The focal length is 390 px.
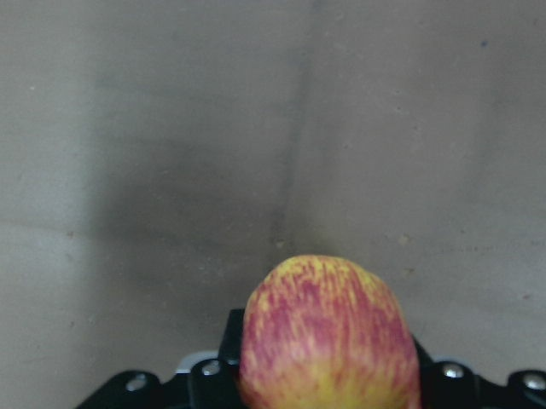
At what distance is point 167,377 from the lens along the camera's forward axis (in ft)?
0.56

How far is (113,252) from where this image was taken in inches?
6.37

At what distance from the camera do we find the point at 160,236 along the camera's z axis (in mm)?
159

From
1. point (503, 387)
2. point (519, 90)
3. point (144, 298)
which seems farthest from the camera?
point (144, 298)

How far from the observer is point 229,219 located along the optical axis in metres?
0.16

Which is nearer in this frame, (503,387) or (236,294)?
(503,387)

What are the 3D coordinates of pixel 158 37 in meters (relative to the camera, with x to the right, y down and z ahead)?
(-0.044, -0.061, 0.146)

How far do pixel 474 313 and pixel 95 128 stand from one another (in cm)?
16.6

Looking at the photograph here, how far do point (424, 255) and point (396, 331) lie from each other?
0.135 feet

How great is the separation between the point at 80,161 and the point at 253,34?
84 mm

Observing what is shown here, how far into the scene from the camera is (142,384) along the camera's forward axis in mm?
104

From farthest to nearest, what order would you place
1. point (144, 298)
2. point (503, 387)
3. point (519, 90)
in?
point (144, 298) > point (519, 90) > point (503, 387)

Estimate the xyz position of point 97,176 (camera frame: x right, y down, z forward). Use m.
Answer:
(-0.071, -0.011, 0.157)

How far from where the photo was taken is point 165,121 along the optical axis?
0.15m

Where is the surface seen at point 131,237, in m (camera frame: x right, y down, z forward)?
(-0.059, 0.014, 0.160)

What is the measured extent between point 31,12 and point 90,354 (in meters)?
0.14

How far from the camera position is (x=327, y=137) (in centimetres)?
14.8

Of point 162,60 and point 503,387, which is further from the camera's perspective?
point 162,60

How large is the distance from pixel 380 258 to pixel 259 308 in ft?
0.18

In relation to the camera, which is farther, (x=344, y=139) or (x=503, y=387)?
(x=344, y=139)

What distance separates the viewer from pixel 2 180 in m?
0.16

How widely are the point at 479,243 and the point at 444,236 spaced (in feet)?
0.04

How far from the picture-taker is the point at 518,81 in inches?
5.54
